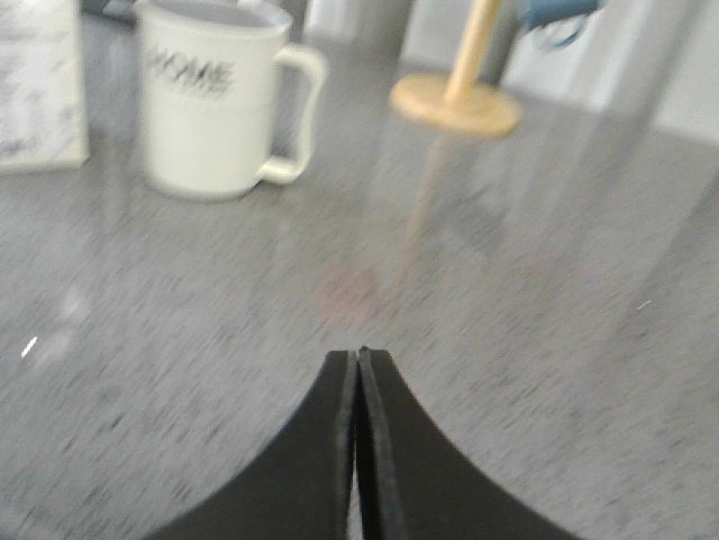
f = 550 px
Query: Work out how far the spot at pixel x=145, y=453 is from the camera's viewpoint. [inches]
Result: 7.4 in
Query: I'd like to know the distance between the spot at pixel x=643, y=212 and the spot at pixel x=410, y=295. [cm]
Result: 26.2 cm
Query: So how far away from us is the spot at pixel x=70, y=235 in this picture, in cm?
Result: 27.8 cm
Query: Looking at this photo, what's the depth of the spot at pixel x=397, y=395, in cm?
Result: 9.2 cm
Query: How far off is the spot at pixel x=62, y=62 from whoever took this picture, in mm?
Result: 299 mm
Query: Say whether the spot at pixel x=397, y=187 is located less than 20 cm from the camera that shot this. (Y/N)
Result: N
